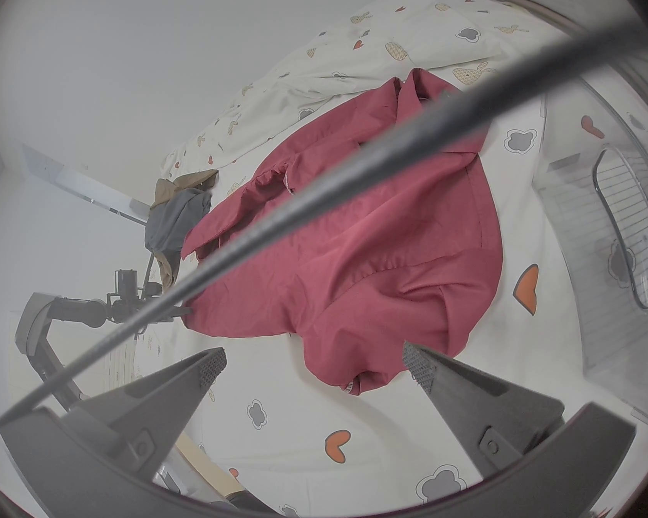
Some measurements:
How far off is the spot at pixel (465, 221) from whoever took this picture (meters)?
about 0.176 m

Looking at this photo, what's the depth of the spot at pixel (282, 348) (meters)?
about 0.269 m

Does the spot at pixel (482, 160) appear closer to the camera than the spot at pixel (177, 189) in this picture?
yes

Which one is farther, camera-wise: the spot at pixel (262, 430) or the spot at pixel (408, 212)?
the spot at pixel (262, 430)

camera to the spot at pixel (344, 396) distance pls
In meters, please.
about 0.200 m

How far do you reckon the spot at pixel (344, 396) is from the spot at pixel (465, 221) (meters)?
about 0.227 m

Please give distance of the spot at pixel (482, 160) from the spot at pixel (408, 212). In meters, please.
about 0.136 m

